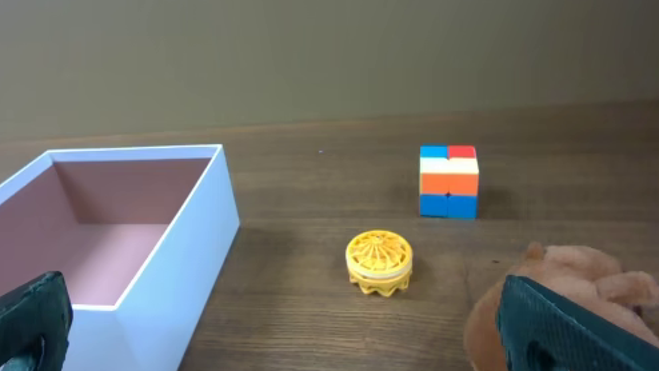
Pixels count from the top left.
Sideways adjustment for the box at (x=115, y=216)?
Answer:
0.184 m left.
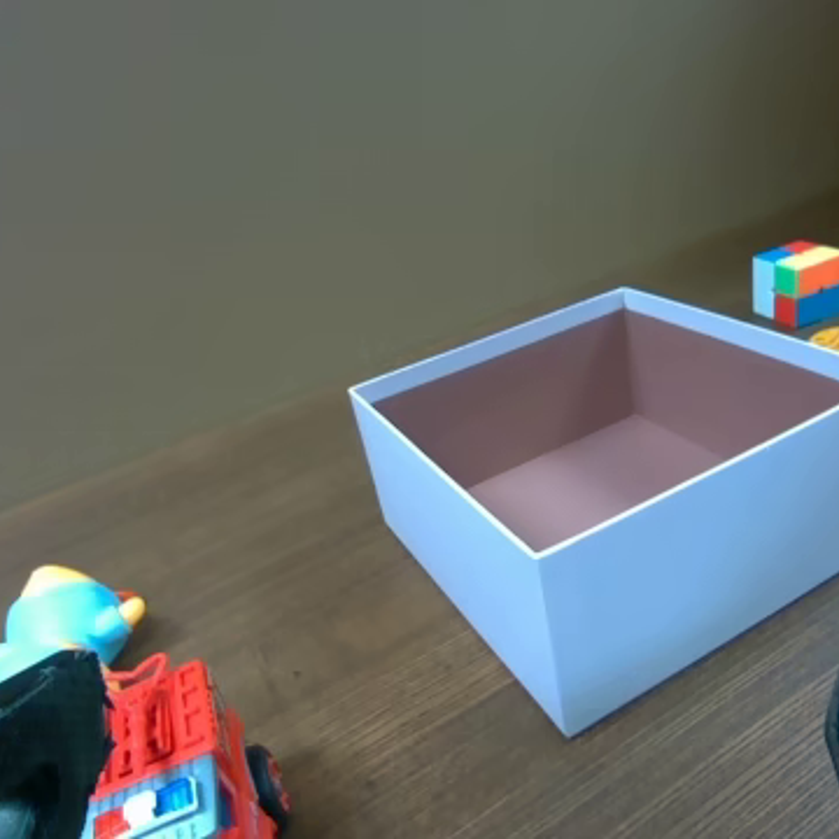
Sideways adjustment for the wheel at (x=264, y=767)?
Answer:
0.075 m left.
